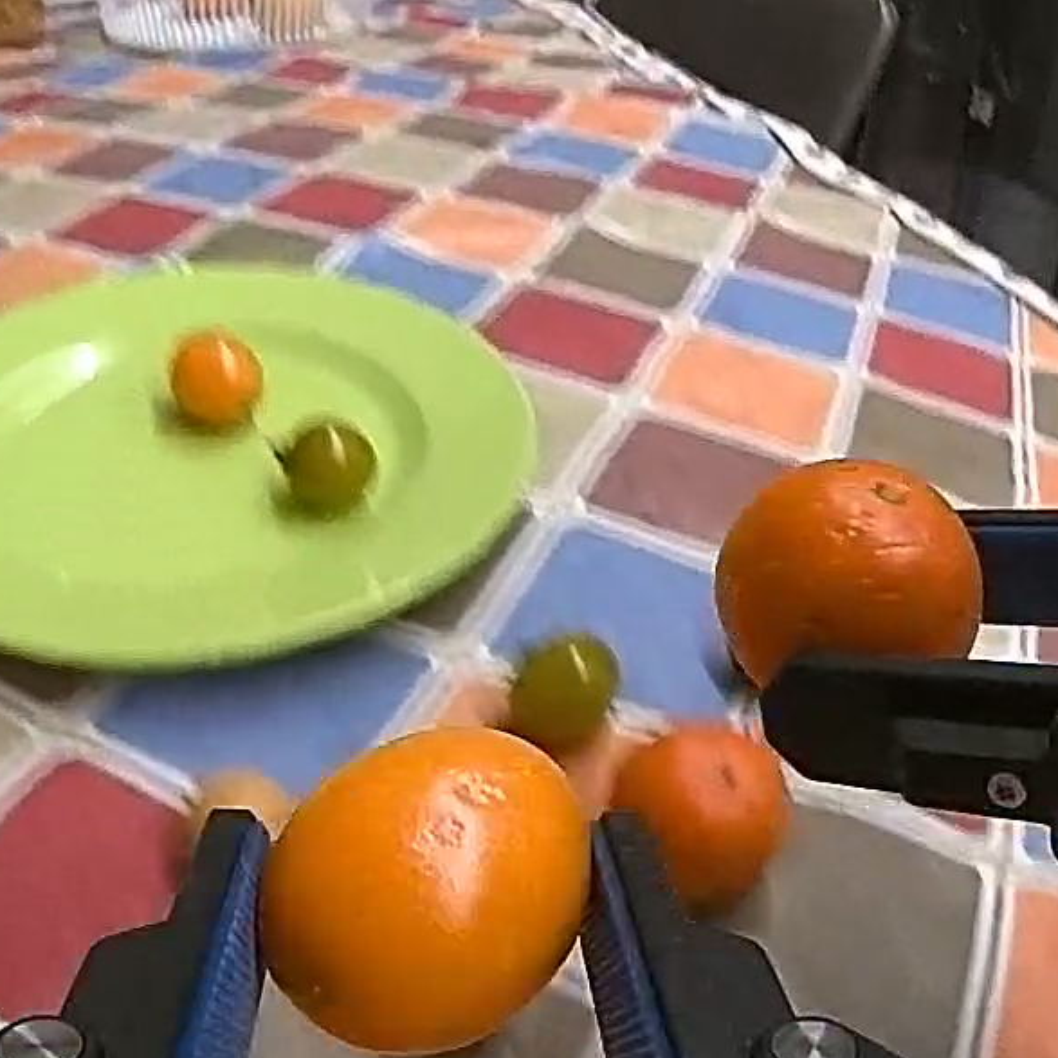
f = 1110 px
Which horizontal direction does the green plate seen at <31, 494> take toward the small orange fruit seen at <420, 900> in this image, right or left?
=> right
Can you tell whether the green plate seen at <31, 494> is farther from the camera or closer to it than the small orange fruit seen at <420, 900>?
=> farther
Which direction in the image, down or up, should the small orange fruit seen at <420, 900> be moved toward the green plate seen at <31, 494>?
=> up
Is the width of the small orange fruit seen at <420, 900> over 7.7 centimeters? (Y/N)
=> N
